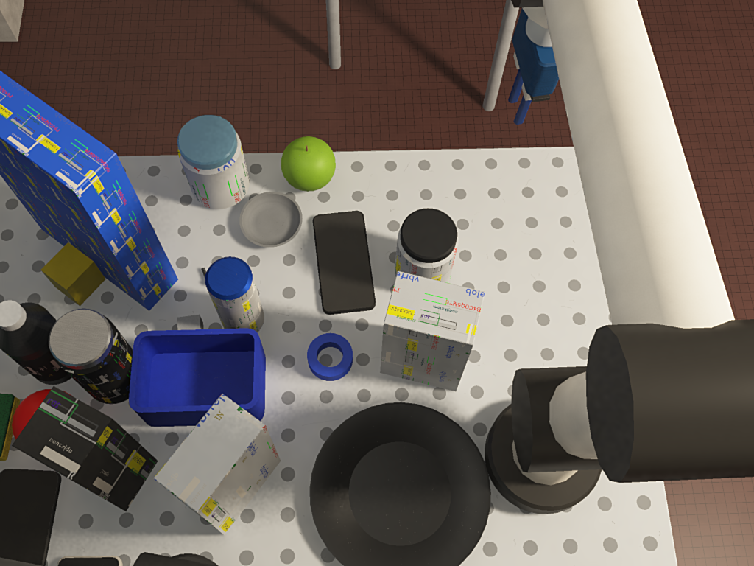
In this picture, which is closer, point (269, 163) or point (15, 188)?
point (15, 188)

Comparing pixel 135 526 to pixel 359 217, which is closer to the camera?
pixel 135 526

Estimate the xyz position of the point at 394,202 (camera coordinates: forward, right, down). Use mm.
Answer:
(1137, 23, -108)

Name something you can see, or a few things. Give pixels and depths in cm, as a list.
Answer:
- bottle [30,340]: 92.2 cm
- phone [343,262]: 109.2 cm

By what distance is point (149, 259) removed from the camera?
0.989m

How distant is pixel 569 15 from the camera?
71.8 cm

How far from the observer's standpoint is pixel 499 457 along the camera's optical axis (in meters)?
0.970

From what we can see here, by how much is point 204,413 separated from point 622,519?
1.622 ft

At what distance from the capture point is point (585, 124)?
0.659 metres

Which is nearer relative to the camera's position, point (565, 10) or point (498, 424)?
point (565, 10)

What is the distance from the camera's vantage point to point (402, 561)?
3.106ft

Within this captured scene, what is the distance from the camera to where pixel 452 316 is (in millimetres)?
887

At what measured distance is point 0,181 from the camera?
113.9 cm

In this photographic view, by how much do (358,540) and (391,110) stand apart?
1.244m

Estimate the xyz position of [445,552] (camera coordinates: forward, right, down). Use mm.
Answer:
(950, 76, 301)

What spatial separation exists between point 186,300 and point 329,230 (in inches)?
8.00

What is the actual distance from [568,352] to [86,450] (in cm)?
57.7

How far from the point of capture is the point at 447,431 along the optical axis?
1.002m
